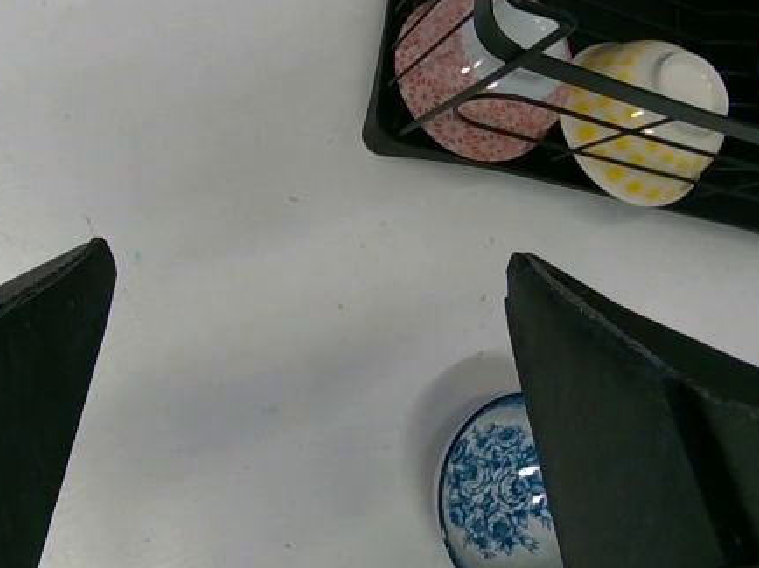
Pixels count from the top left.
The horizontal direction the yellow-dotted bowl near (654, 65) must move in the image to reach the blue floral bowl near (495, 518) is left.
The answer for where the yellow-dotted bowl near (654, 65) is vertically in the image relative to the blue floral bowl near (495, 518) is up.
